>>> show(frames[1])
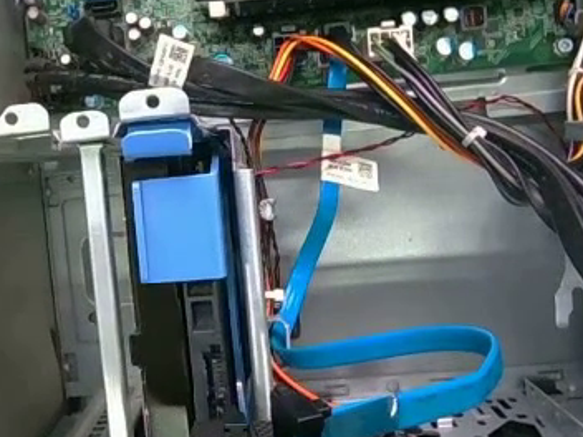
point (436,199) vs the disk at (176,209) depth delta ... 16.5 cm
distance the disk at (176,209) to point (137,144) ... 1.9 cm
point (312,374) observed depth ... 33.2 cm
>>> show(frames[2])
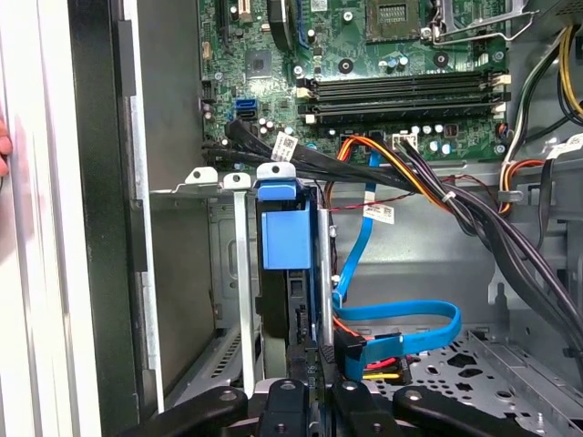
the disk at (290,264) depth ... 16.4 cm
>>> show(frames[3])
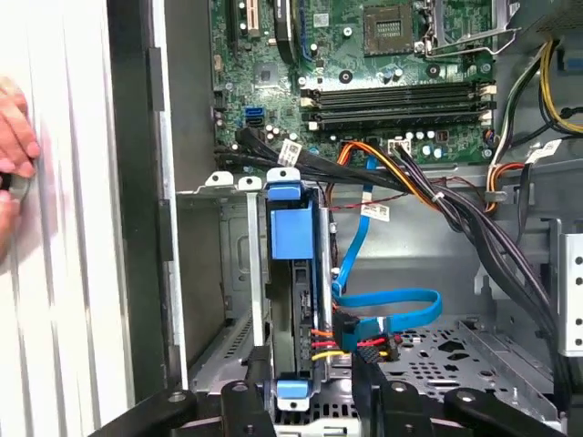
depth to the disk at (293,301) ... 20.0 cm
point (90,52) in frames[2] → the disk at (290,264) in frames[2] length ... 12.3 cm
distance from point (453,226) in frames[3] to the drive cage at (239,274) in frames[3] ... 19.6 cm
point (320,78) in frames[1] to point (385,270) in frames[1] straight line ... 10.0 cm
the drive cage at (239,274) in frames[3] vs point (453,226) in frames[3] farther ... the drive cage at (239,274) in frames[3]
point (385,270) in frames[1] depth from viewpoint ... 32.7 cm
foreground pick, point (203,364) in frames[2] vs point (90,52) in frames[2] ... point (90,52) in frames[2]
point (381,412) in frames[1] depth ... 17.6 cm
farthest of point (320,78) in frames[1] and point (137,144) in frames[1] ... point (320,78) in frames[1]
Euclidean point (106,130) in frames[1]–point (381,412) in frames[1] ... 10.1 cm
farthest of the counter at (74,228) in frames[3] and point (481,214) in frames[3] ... the counter at (74,228) in frames[3]
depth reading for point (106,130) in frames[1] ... 15.7 cm
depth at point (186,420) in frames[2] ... 9.3 cm
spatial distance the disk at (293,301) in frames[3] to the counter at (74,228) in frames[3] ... 28.9 cm
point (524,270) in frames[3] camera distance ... 22.3 cm
